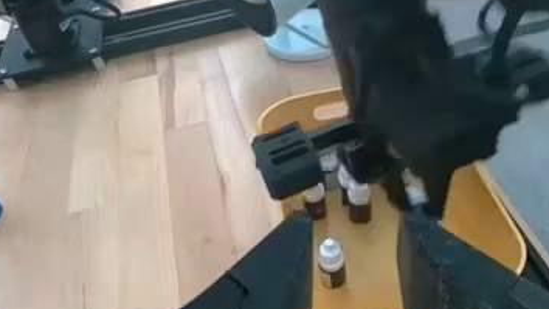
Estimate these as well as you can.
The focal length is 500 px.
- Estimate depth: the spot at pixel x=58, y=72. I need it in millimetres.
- Roughly 627 mm.
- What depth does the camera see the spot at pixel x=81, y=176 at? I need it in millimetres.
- Roughly 502 mm.
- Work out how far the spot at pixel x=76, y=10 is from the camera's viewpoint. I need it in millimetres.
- Roughly 635 mm.
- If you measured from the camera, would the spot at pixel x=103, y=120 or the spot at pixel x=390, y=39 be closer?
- The spot at pixel x=390, y=39.
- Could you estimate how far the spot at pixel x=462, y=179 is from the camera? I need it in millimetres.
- Roughly 353 mm.
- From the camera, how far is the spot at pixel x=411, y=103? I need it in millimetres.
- Roughly 244 mm.
